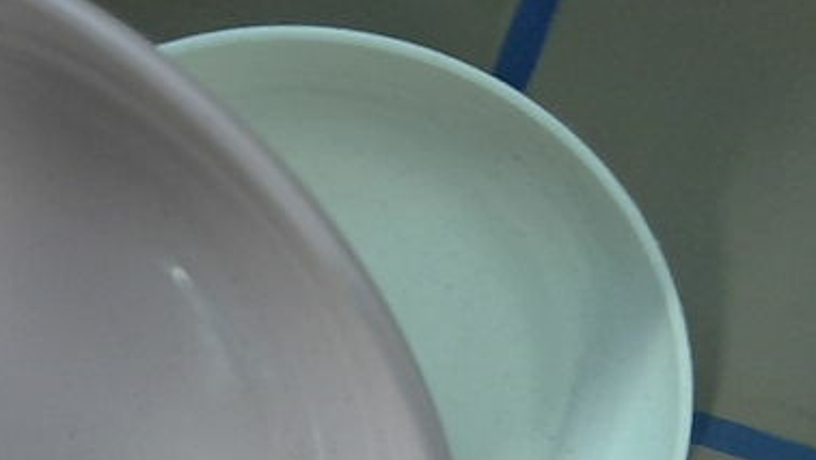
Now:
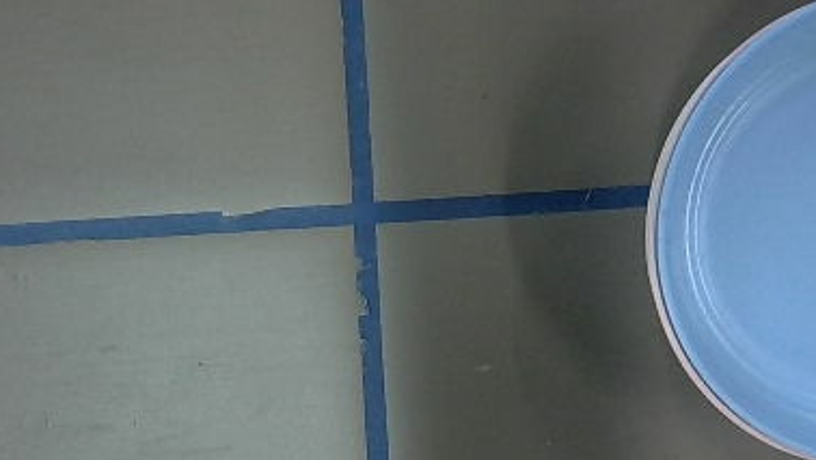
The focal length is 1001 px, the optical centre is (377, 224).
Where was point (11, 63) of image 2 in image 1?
out of view
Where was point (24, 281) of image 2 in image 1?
out of view
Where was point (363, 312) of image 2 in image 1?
out of view
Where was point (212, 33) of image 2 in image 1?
out of view
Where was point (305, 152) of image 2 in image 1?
out of view
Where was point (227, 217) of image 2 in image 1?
out of view
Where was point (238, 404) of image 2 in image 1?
out of view
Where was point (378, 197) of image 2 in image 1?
out of view
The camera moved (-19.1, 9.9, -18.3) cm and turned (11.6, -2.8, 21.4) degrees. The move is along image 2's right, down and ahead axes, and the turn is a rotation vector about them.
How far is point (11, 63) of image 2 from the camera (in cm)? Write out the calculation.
In image 1: out of view, so can't triangulate
Estimated depth: about 44.7 cm
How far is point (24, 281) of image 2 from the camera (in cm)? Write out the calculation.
In image 1: out of view, so can't triangulate
Estimated depth: about 45.7 cm
